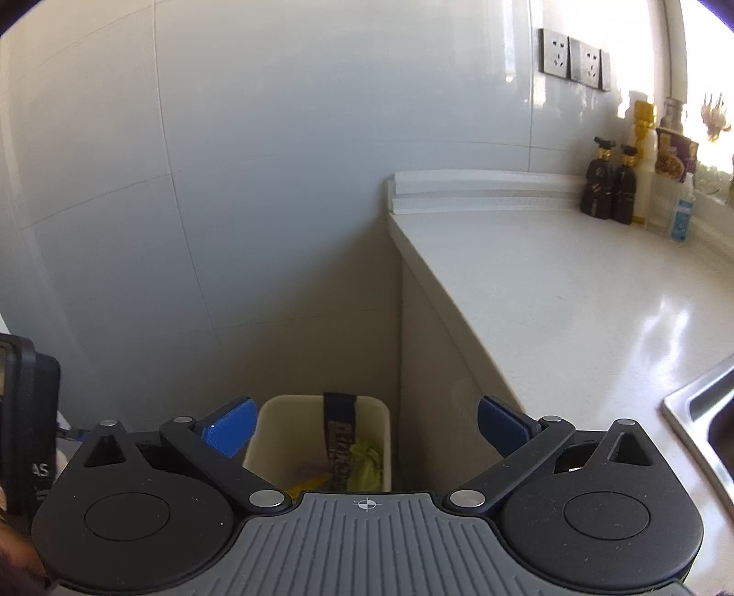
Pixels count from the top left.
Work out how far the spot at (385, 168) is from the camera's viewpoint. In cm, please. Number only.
48.4
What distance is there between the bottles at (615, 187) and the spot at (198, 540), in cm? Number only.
72.3
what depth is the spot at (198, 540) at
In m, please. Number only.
0.042
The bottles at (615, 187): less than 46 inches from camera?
Yes.
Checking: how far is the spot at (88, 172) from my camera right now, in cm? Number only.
37.2
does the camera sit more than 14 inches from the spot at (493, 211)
Yes.
